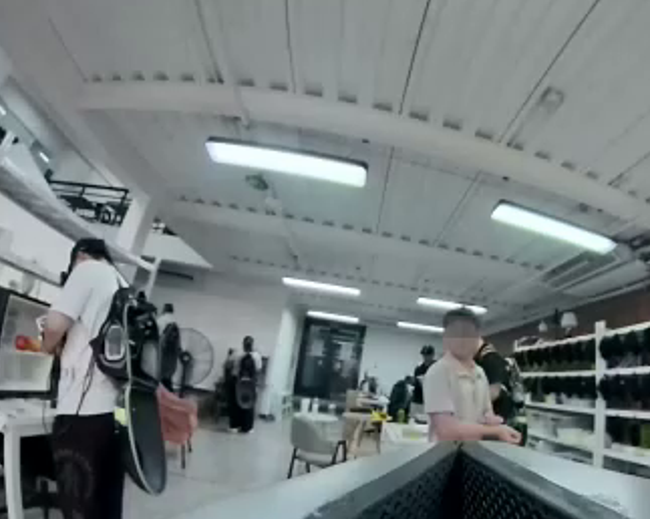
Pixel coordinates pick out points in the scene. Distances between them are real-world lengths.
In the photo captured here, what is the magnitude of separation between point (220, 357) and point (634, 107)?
19.415 feet

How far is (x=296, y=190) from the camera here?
3.100 m

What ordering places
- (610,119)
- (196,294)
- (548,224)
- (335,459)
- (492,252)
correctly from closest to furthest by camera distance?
(610,119) < (548,224) < (335,459) < (492,252) < (196,294)

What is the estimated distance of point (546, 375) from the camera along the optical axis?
9.304 ft

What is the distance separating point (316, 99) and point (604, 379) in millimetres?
3368

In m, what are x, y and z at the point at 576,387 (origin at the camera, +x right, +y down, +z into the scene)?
(2.553, 1.367, 2.246)

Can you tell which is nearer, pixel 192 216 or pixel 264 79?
pixel 264 79

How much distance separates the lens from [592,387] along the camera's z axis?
2.010 m

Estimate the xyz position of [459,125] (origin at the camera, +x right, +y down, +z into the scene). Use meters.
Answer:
(0.816, -0.908, 1.783)

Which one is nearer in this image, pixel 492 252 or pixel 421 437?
pixel 421 437

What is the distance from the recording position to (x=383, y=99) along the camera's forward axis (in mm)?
1823

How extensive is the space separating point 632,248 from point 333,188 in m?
3.102

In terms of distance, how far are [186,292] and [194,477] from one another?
11.858ft

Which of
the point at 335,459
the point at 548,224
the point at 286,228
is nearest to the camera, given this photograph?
the point at 548,224

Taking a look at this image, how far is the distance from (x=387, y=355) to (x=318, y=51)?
4489 mm

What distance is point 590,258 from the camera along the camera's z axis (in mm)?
2203

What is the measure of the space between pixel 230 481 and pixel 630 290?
466.7 cm

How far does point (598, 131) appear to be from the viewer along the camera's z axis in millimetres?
1329

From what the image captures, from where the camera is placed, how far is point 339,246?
4.078 meters

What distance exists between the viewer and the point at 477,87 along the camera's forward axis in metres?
1.484

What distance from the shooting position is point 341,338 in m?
4.985

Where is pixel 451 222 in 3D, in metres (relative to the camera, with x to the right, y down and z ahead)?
(1.250, -0.404, 2.887)

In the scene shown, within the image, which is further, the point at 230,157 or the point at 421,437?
the point at 230,157
